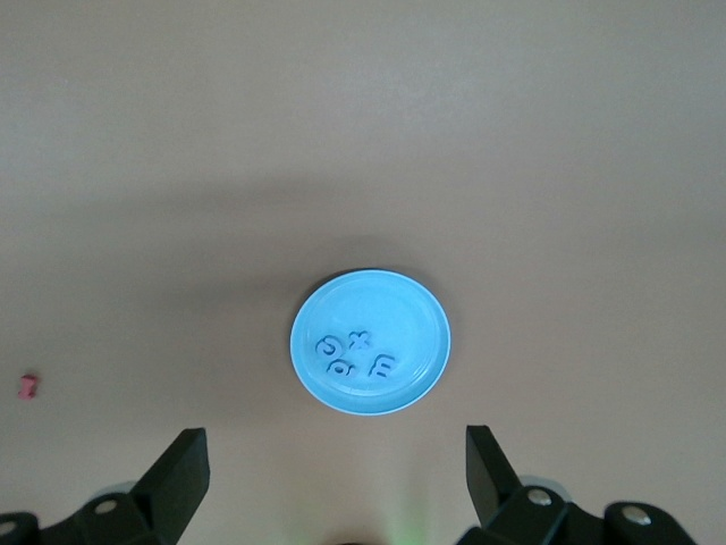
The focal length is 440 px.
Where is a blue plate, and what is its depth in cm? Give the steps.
Pixel: (371, 334)
Edge pixels: (290, 342), (449, 342)
Size in pixels = 449 − 290 = 159 px
Real size ≈ 19.5 cm
Depth = focal length × real size / size in pixels = 440 × 19.5 / 159 = 54.0 cm
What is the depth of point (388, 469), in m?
0.626
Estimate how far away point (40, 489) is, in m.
0.611
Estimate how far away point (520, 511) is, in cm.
9.9
